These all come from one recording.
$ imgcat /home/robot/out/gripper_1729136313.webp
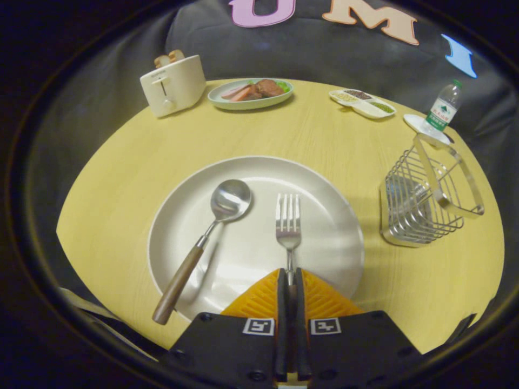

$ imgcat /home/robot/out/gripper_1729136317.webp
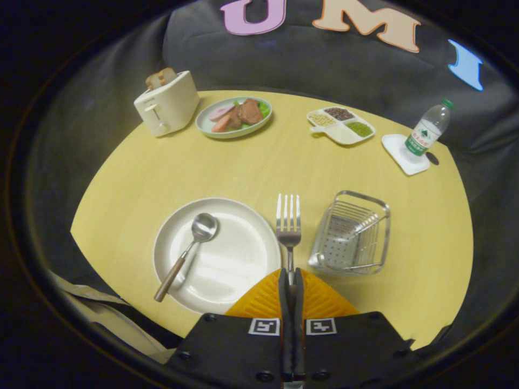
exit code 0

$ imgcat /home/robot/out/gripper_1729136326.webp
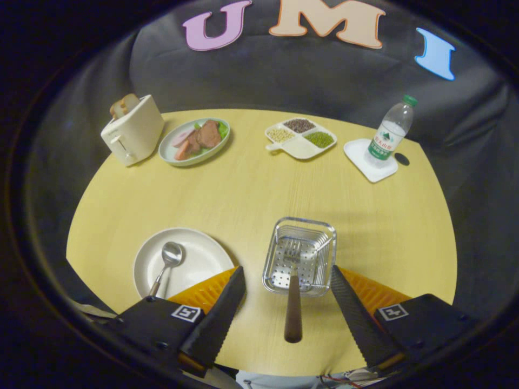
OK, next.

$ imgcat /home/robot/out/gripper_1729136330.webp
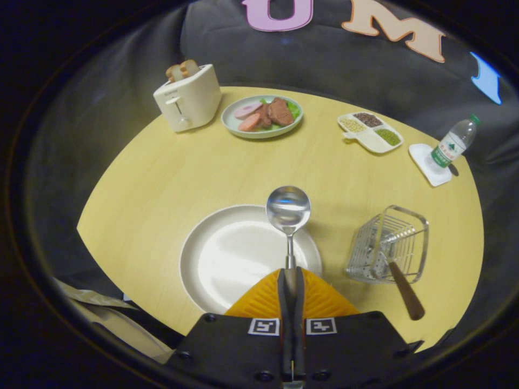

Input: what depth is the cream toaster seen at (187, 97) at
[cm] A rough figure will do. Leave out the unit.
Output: 34
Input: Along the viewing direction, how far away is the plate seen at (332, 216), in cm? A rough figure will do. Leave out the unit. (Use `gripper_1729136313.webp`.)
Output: 18
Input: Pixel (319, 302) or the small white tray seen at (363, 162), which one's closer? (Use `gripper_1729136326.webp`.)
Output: pixel (319, 302)
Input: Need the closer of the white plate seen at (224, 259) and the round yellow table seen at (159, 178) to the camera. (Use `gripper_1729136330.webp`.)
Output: white plate
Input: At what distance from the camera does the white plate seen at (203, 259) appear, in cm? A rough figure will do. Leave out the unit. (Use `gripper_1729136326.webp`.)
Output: 27
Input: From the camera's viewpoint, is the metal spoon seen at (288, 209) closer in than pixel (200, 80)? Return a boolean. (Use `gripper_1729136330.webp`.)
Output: True
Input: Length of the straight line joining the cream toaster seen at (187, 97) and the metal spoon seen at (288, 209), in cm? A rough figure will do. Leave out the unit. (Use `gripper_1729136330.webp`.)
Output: 39
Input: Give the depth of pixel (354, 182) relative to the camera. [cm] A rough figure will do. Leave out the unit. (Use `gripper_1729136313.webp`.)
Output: 22
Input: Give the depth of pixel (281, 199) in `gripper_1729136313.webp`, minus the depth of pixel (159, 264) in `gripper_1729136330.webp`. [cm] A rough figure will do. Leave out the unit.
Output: -7
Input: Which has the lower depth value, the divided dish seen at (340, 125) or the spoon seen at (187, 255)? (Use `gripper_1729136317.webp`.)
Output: spoon
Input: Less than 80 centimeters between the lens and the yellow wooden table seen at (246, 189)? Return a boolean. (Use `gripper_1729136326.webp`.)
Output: True
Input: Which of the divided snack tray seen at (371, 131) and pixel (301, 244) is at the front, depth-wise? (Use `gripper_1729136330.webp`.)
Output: pixel (301, 244)
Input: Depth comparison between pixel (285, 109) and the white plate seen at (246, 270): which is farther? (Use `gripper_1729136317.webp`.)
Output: pixel (285, 109)
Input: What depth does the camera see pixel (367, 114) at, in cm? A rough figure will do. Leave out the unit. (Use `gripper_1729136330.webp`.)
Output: 39
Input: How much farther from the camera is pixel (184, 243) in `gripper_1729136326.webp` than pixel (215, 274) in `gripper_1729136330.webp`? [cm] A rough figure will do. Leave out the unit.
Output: 4
